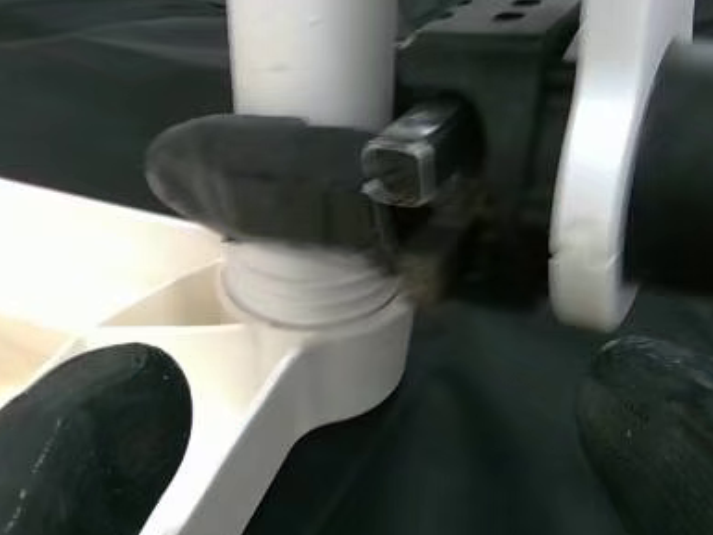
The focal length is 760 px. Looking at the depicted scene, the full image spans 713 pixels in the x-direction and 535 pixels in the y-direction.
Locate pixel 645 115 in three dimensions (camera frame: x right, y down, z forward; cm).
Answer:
(4.7, -2.5, 12.8)

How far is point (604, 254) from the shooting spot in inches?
5.05

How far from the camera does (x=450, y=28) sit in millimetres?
151

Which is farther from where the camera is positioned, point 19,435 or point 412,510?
point 412,510

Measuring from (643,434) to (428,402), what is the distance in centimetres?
14.1

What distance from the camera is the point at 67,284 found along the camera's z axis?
0.731 feet

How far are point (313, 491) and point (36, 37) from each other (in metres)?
0.34

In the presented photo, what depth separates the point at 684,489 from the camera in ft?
0.25

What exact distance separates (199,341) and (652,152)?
11.8cm

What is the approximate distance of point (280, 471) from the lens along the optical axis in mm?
201

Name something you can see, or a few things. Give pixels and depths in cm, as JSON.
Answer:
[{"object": "leg", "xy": [306, 12], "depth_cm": 15.3}]

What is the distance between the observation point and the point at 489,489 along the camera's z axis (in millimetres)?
201

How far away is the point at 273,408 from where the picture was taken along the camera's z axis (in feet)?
0.58

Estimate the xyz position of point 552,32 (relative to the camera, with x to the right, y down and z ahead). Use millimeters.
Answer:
(34, -41, 137)

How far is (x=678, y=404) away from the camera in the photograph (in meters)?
0.08

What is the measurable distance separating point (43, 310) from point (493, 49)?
15.1 centimetres

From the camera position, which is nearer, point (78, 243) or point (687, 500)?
point (687, 500)
